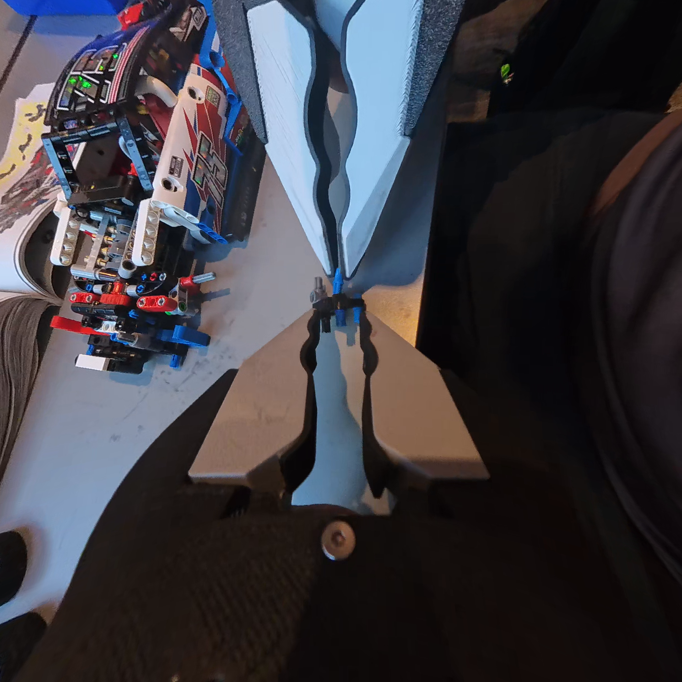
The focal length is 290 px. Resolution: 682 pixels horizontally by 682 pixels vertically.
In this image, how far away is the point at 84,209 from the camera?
0.176 metres

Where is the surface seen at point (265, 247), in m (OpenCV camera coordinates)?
(-0.050, -0.062, 0.190)

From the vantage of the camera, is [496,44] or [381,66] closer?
[381,66]

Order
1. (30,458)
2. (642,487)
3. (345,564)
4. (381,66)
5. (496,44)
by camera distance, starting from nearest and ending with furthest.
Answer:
(345,564) < (381,66) < (642,487) < (30,458) < (496,44)

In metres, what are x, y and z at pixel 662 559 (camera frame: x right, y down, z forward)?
(0.181, 0.123, 0.161)

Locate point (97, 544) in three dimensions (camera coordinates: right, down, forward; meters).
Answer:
(-0.045, 0.037, 0.053)

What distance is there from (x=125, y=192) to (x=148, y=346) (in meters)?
0.088

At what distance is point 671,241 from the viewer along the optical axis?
0.445 feet

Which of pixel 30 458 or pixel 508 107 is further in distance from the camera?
pixel 508 107

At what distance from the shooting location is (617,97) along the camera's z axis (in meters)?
0.591

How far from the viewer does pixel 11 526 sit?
0.649 ft

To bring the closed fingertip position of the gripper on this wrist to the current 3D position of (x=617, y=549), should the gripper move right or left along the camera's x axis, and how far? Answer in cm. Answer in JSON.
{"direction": "right", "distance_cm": 16.1}

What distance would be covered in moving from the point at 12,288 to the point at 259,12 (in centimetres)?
27.7

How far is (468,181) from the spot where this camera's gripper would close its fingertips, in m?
0.194

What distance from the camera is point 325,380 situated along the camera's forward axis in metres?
0.157

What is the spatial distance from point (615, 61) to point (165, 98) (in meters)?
0.802

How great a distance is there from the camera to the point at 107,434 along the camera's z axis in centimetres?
19.2

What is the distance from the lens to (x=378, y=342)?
0.107 metres

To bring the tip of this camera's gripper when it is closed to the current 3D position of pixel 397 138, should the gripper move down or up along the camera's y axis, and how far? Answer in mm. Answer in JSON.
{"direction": "up", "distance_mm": 62}

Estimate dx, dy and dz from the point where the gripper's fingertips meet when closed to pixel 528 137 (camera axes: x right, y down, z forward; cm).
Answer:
(16.1, -15.9, 9.3)

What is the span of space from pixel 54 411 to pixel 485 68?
1.356 metres

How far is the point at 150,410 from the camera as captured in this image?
0.612ft

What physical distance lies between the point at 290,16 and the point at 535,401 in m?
0.238

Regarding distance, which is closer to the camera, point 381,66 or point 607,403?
point 381,66

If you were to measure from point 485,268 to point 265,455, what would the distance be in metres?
0.229

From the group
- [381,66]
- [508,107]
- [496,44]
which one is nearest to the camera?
[381,66]

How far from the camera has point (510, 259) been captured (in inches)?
8.87
